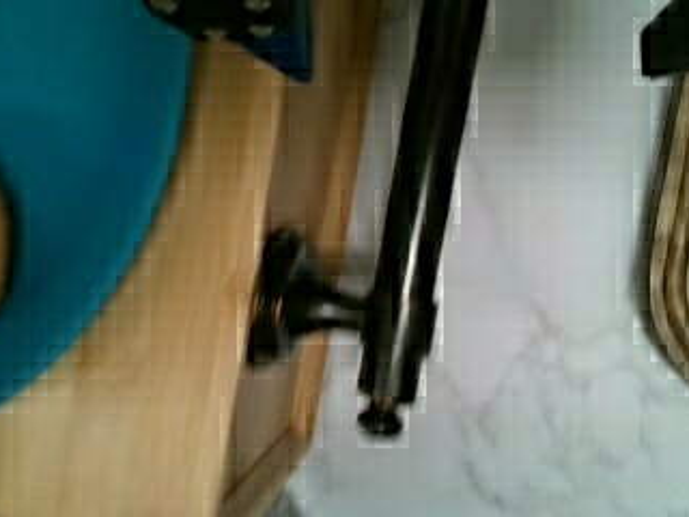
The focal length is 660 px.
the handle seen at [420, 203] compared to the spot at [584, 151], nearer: handle seen at [420, 203]
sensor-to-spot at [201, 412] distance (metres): 0.198
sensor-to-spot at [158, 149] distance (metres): 0.174
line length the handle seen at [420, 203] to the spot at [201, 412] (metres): 0.096
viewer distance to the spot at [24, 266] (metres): 0.196
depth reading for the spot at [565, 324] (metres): 0.300
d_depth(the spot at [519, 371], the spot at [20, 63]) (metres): 0.106
